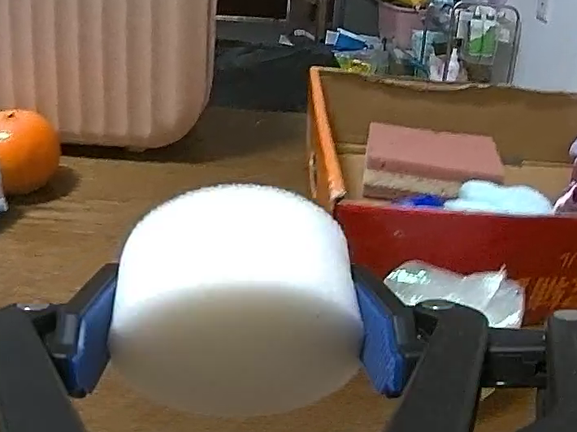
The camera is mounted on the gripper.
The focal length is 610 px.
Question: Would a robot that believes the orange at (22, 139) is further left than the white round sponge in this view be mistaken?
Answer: No

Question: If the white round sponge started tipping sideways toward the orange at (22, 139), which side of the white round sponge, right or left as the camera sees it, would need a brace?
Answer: Left

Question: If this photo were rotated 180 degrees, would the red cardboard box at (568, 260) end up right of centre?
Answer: No

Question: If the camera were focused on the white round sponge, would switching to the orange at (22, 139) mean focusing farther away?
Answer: Yes

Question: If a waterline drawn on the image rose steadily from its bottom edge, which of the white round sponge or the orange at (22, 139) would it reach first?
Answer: The white round sponge

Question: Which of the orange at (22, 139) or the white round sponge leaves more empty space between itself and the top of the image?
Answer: The white round sponge

